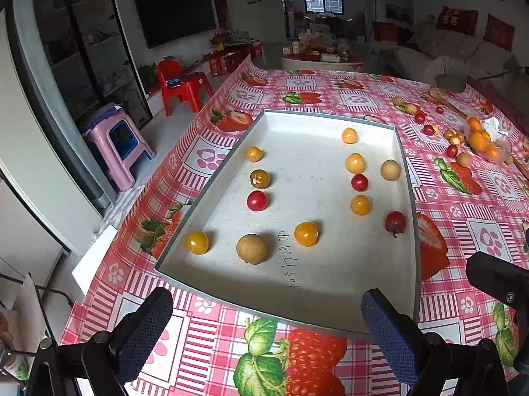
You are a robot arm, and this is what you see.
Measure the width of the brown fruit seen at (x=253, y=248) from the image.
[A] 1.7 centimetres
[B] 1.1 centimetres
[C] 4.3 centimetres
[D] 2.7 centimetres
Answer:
D
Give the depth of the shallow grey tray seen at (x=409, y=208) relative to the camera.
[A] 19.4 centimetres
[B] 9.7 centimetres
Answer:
A
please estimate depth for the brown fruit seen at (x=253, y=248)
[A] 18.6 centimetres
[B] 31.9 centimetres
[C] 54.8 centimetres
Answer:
A
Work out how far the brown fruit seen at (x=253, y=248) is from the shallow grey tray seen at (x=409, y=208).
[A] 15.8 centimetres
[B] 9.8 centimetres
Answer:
A
